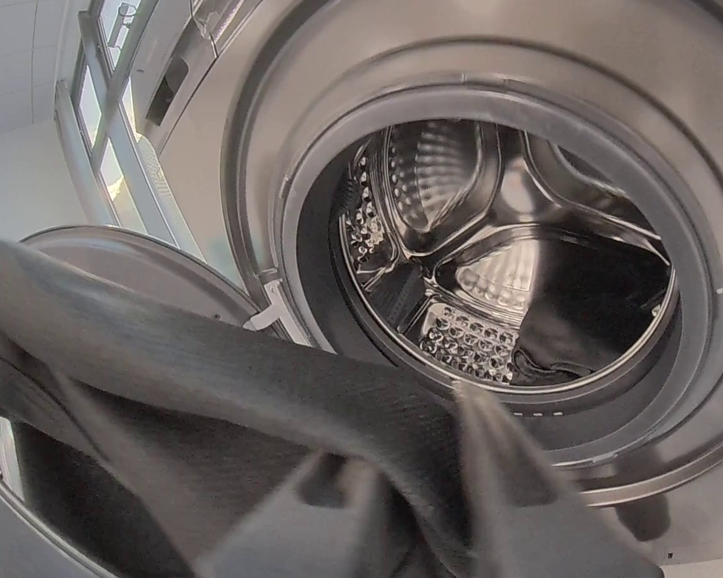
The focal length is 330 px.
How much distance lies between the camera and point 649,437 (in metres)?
0.174

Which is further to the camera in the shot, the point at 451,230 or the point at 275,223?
the point at 451,230

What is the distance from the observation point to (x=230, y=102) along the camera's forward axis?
0.220 metres

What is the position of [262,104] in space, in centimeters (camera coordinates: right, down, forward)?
(-7.7, -13.0, 21.4)

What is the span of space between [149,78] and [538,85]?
0.360 m

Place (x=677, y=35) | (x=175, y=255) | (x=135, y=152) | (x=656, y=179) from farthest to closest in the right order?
(x=135, y=152), (x=175, y=255), (x=656, y=179), (x=677, y=35)

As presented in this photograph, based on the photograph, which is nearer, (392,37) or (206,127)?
(392,37)

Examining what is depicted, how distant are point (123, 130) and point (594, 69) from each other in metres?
2.979

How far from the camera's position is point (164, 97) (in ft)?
0.900

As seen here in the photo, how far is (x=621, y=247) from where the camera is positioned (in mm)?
366

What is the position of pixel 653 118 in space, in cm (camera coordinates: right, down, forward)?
(12.2, -6.6, 9.1)

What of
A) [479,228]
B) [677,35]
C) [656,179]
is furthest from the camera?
[479,228]

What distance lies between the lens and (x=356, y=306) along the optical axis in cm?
36.7

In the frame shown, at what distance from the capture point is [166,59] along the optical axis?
0.750ft

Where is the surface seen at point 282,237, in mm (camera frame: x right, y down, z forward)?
(-66, -41, 272)

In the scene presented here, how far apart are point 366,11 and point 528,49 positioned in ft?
0.293

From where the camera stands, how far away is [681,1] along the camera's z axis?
0.177 feet

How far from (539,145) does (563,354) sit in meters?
0.259

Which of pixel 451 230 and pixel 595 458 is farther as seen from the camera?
pixel 451 230

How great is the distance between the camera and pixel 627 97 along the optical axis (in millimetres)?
93

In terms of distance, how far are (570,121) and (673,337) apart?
0.588ft

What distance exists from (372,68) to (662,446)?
1.056 feet

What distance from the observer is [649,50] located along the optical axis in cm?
7.5
